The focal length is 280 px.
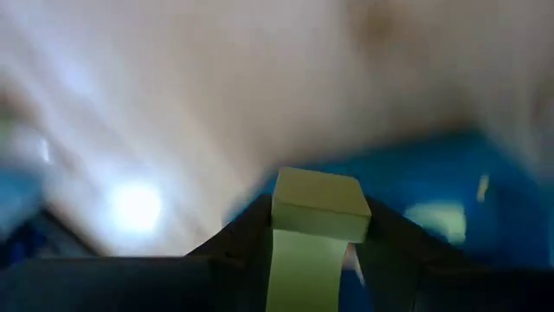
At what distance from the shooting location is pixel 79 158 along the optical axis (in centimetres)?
31.7

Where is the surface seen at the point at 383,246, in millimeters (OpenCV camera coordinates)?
(27, 23, 72)

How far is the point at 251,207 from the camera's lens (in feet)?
0.297

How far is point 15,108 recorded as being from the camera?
302 mm

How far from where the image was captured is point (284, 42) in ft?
0.599

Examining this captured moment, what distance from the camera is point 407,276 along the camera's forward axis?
0.200 feet

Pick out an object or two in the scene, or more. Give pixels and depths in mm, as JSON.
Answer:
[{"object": "pale green plastic block", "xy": [319, 205], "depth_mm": 85}]

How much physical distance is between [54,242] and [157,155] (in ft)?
0.957

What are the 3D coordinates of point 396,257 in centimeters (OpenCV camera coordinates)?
(2.8, 2.3, 6.5)

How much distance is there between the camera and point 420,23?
155 mm

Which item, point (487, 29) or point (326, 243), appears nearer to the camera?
point (326, 243)

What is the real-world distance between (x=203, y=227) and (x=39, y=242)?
11.23 inches

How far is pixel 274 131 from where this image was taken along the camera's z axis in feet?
0.727

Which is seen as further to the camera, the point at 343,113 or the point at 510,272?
the point at 343,113

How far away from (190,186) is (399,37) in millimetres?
228

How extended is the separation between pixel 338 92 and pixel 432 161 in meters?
0.073

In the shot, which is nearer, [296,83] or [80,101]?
[296,83]

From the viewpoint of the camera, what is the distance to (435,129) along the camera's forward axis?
18.4cm
